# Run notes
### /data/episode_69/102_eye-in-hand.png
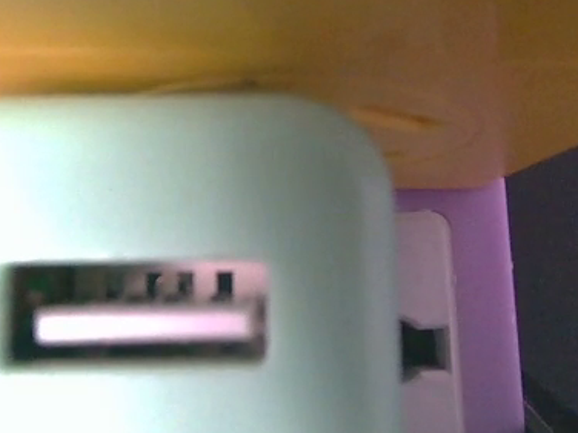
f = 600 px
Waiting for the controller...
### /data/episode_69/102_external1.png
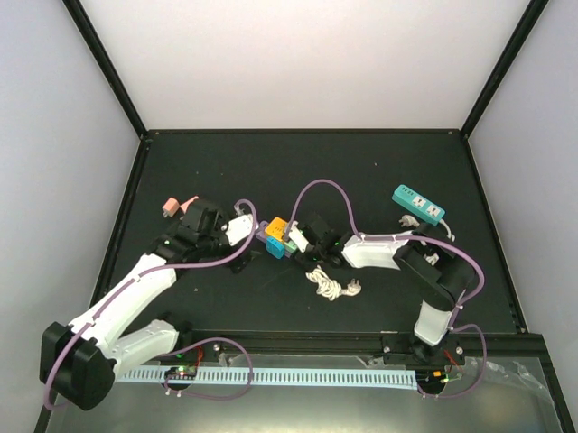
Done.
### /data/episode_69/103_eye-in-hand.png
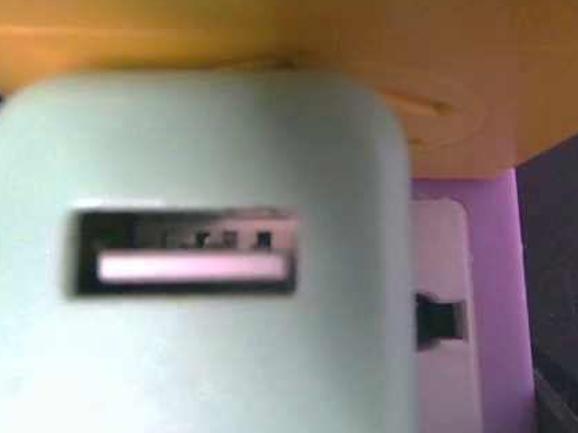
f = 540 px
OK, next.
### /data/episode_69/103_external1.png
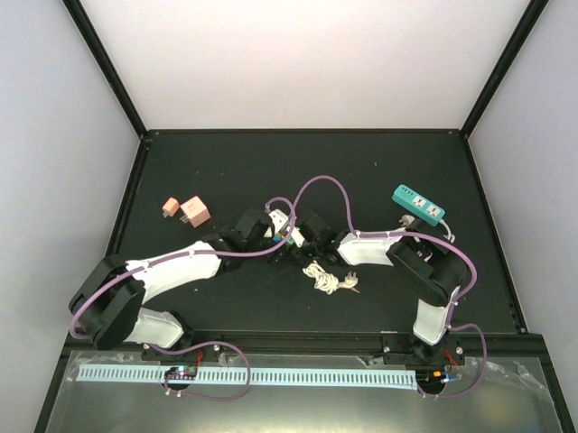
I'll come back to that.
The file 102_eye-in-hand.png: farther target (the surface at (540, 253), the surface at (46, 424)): surface at (540, 253)
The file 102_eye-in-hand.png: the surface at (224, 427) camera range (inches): 1.7
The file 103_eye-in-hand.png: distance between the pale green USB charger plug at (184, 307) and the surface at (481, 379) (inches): 1.9
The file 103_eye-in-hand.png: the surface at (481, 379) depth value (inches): 2.9
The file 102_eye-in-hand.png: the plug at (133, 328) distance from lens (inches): 1.9
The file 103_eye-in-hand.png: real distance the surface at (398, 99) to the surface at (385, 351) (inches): 1.1
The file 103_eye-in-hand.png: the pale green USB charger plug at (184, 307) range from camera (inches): 1.7
